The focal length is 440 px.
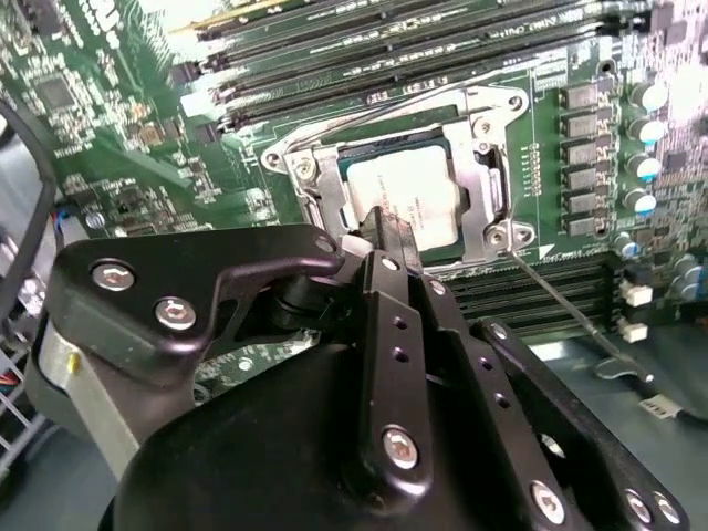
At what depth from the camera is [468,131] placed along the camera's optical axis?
15.4 cm

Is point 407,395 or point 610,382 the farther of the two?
point 610,382

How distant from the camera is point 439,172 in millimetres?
167

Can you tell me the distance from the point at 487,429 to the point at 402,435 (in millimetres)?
20

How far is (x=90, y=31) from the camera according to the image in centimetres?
15.6

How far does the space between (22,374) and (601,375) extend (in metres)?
0.283

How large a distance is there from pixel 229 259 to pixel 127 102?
115 millimetres

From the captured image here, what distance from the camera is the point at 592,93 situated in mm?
151

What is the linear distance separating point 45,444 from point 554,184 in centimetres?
29.9

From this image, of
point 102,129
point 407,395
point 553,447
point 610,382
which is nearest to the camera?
point 407,395

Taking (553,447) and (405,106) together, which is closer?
(553,447)

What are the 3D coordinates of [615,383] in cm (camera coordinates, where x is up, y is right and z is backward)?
(-5.5, 11.8, -19.5)

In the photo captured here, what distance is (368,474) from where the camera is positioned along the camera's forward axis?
60 mm

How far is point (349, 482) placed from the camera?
2.49 inches

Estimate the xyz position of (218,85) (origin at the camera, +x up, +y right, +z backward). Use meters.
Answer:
(0.063, -0.048, -0.155)

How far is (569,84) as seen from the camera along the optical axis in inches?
6.16

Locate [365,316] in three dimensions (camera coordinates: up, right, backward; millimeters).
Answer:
(-12, 3, -95)

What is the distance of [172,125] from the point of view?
0.172 metres

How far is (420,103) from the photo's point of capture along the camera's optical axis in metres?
0.162

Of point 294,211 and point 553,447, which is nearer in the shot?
point 553,447

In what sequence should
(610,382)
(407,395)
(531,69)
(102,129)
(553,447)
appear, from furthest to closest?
(610,382)
(102,129)
(531,69)
(553,447)
(407,395)

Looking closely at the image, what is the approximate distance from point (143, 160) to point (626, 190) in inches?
7.80

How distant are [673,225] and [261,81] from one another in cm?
17.7
